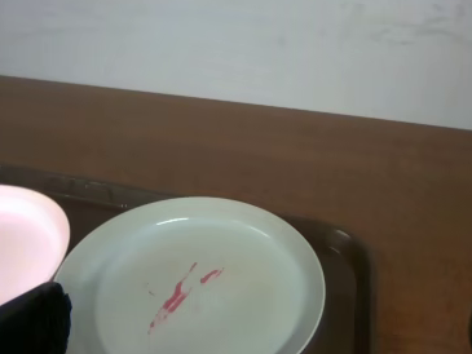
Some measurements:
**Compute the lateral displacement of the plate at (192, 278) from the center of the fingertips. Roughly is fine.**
left by 6 centimeters

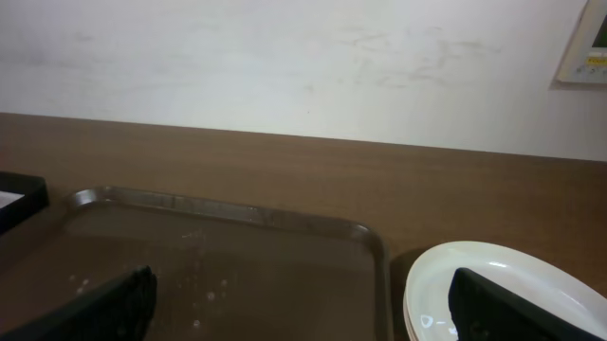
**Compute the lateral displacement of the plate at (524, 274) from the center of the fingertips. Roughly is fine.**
right by 22 centimeters

